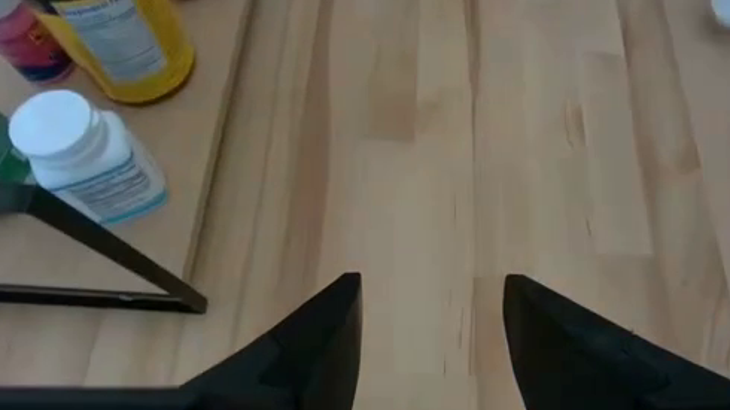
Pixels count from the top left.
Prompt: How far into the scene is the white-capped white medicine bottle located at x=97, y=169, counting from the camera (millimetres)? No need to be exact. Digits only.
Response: 254

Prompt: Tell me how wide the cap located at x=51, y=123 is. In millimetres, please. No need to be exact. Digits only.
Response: 40

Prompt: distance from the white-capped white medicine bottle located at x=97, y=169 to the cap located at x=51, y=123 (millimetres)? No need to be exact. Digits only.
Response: 30

